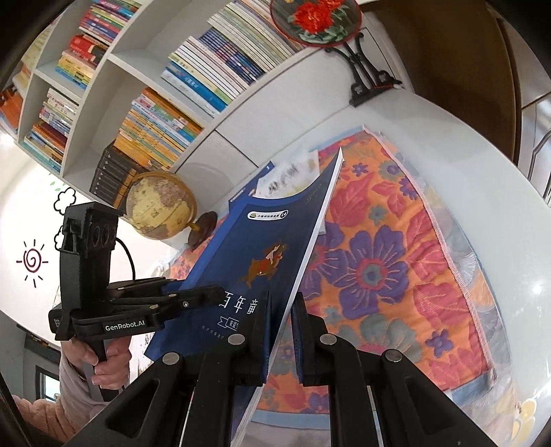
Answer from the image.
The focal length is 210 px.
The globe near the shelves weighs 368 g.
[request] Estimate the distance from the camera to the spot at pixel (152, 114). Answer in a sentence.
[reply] From the viewpoint of this photo, the spot at pixel (152, 114) is 17.3 in away.
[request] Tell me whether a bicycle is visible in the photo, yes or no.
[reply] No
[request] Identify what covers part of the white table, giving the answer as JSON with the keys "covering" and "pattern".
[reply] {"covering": "tablecloth", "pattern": "floral"}
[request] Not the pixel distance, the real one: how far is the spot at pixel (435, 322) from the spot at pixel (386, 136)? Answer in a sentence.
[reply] The estimated distance from the spot at pixel (386, 136) to the spot at pixel (435, 322) is 12.8 in.
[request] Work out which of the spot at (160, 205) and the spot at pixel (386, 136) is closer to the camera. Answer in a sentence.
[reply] Of the spot at (160, 205) and the spot at pixel (386, 136), the shallower in depth is the spot at pixel (386, 136).
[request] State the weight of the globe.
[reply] 368 g
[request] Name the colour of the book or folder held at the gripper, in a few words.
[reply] Dark blue
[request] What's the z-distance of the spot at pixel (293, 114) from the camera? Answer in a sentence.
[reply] In camera coordinates, the spot at pixel (293, 114) has a depth of 18.4 in.
